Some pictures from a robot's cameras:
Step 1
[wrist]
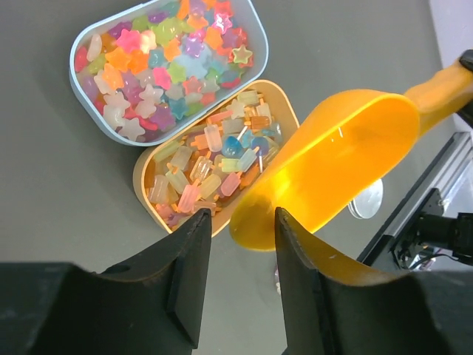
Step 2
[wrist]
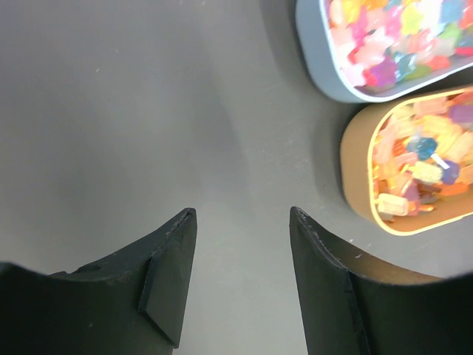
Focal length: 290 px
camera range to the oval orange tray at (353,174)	21.6 cm.
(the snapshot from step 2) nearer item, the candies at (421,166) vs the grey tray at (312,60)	The grey tray.
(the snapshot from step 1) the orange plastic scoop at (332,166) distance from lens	18.0 cm.
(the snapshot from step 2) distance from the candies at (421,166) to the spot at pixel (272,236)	13.7 cm.
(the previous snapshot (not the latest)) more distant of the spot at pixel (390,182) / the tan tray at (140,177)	The spot at pixel (390,182).
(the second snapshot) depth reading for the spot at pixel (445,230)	28.6 cm.
